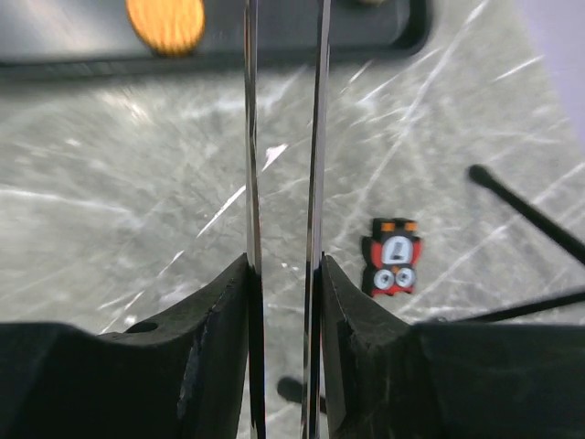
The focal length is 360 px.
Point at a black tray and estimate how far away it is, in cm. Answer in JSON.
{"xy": [59, 38], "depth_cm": 21.8}
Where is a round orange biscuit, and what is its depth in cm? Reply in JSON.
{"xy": [169, 25], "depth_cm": 22.9}
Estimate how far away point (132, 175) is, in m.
0.24
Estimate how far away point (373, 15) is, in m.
0.29
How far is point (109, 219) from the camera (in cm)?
24.4
